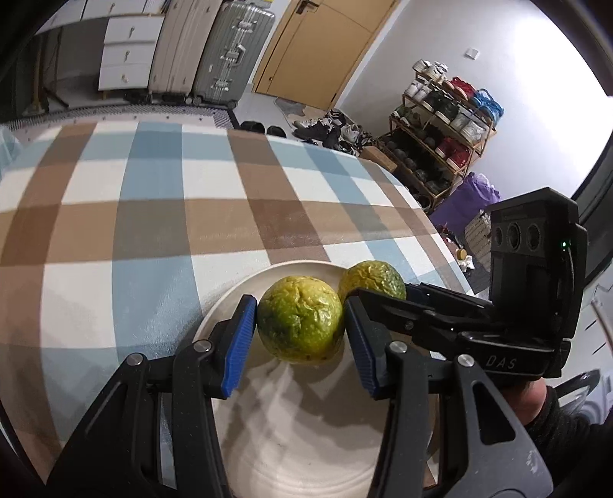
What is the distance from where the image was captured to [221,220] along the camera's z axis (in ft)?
0.719

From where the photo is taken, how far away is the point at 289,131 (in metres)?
1.695

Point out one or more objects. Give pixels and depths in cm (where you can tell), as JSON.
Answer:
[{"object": "cream plate", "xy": [307, 452]}, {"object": "yellow-green fruit", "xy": [300, 325], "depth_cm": 9.9}]

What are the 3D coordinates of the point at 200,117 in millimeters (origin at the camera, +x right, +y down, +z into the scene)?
(-635, -778, 1256)

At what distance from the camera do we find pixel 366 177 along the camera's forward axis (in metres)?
0.444

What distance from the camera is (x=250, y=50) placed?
3.774ft

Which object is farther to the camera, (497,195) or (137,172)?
(497,195)

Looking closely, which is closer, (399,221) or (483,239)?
(399,221)

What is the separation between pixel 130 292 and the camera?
0.453ft

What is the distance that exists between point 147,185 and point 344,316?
22.1cm

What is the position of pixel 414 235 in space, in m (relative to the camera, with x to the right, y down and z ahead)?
(0.205, -0.009, 0.390)

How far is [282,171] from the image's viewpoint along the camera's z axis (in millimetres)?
317

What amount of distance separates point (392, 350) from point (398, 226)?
342mm

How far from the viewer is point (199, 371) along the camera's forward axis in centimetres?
6.1

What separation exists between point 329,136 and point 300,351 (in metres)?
1.789

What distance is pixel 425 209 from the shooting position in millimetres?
1620

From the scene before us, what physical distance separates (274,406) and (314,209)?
227 mm

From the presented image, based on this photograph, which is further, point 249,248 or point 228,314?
point 249,248
